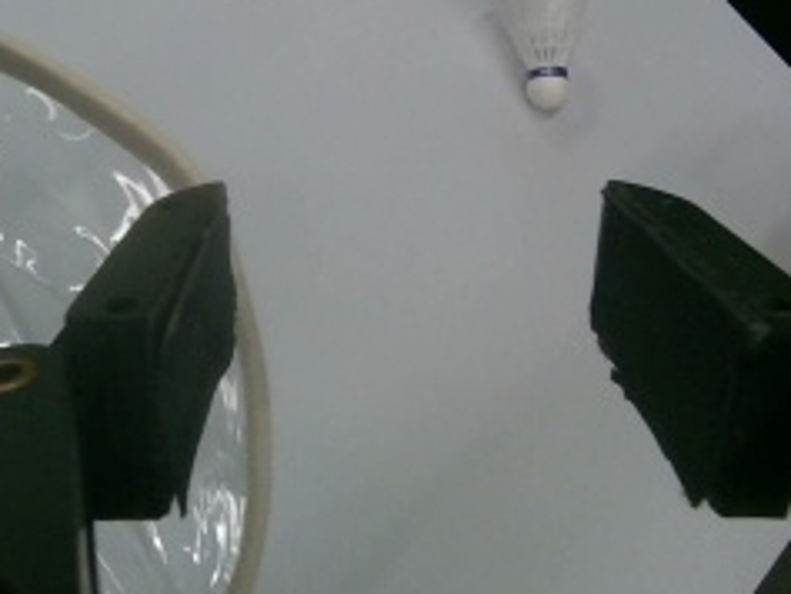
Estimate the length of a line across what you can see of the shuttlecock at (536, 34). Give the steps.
True span: about 4.7 cm
Edges: (501, 26), (576, 44)
Span in pixels = sqrt((576 - 501)^2 + (44 - 26)^2) = 77 px
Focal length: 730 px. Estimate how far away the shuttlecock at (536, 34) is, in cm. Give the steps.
Distance = focal length * true span / span in pixels = 730 * 4.7 / 77 = 44.6 cm
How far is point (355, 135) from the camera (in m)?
0.407
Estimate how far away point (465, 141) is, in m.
0.430
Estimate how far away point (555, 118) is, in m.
0.460
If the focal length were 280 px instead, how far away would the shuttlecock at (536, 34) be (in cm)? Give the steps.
Distance = focal length * true span / span in pixels = 280 * 4.7 / 77 = 17.1 cm
